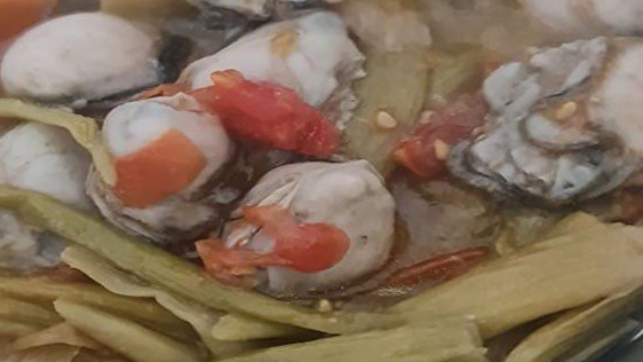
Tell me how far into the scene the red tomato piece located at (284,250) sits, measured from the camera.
about 36.2 centimetres

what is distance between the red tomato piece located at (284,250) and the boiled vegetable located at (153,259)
about 2.9 centimetres

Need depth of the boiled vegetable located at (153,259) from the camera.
about 36.9 centimetres

